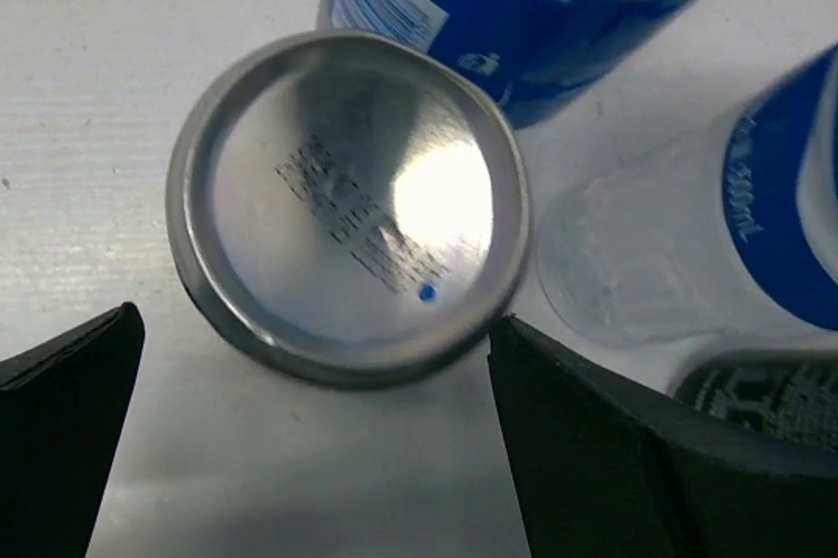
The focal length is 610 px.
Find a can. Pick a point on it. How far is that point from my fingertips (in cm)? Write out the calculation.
Where the fingertips would meet: pixel (312, 326), depth ≈ 14.9 cm
Can: pixel (348, 203), depth ≈ 7.6 cm
Forward = object depth − fingertip depth = 7.6 − 14.9 = -7.3 cm
Right of the fingertips ≈ 0.7 cm
Down from the fingertips ≈ -2.4 cm
Distance = √(forward² + right² + down²) = √((-7.3)² + 0.7² + (-2.4)²) = 7.7 cm
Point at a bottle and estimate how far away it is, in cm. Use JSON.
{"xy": [707, 237], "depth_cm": 14.0}
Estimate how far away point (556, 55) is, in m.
0.098
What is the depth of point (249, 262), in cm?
7.5
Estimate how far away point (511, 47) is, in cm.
9.7
